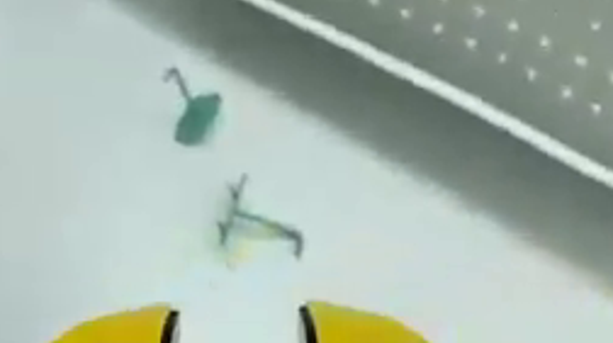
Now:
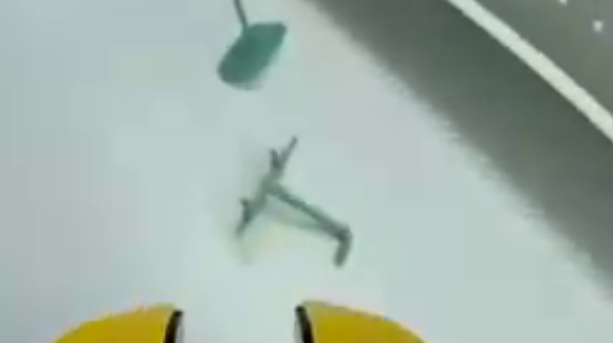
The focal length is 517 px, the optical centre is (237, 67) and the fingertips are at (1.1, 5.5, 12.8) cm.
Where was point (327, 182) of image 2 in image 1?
[279, 202]
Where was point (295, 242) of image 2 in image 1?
[261, 248]
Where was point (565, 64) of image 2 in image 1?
[477, 91]
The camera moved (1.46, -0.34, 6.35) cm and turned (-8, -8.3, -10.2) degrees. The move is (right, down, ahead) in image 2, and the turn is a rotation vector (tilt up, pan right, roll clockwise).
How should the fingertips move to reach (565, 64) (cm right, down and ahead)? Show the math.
Match in image 1: (477, 91)
Lens distortion: too large to triangulate
Depth by eye ≈ 25.6 cm
Right of the camera ≈ 18.9 cm
Down from the camera ≈ -0.2 cm
From the fingertips = (right, down, depth) - fingertips = (18.9, -0.2, 25.6) - (1.1, 5.5, 12.8) = (17.8, -5.7, 12.8) cm
Between the fingers? no
